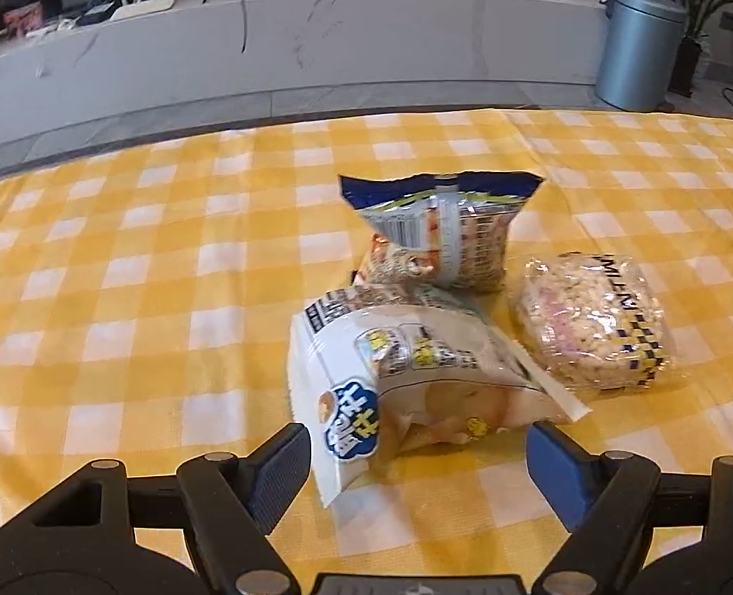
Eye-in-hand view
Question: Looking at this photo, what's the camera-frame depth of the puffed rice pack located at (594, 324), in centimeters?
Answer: 23.2 centimeters

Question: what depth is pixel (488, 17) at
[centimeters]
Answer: 140.7 centimeters

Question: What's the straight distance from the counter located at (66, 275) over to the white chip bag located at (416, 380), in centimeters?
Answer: 24.1 centimeters

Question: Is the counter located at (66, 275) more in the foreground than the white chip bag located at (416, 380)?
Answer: no

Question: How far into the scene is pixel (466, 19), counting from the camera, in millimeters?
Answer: 1408 millimeters

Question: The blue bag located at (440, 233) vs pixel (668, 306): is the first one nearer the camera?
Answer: yes

